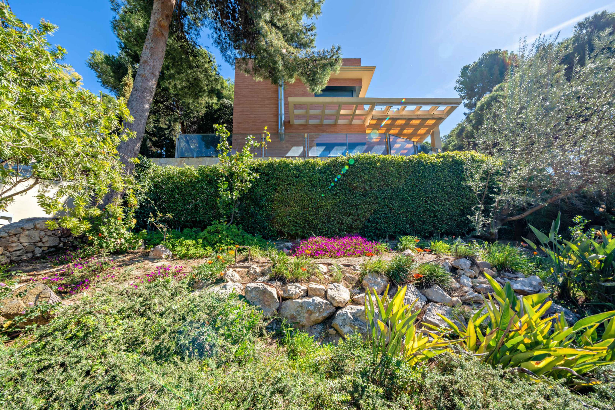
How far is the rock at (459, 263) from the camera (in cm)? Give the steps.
Edges: (451, 263), (471, 263)
Real span ≈ 36.7 cm
Span in pixels = 471 − 451 = 20 px
Focal length ≈ 230 px
Depth = focal length × real span / span in pixels = 230 × 36.7 / 20 = 422.1 cm
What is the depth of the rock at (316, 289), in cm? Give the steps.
Edges: (307, 289), (325, 289)
Real span ≈ 29.5 cm
Span in pixels = 325 − 307 = 18 px
Depth = focal length × real span / span in pixels = 230 × 29.5 / 18 = 376.9 cm
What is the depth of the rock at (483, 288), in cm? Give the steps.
Edges: (474, 289), (492, 288)
Real span ≈ 31.0 cm
Span in pixels = √((492 − 474)² + (289 − 288)²) = 18 px
Depth = focal length × real span / span in pixels = 230 × 31.0 / 18 = 396.1 cm
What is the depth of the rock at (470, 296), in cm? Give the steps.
Edges: (459, 296), (482, 297)
Real span ≈ 37.4 cm
Span in pixels = √((482 − 459)² + (297 − 296)²) = 23 px
Depth = focal length × real span / span in pixels = 230 × 37.4 / 23 = 374.0 cm
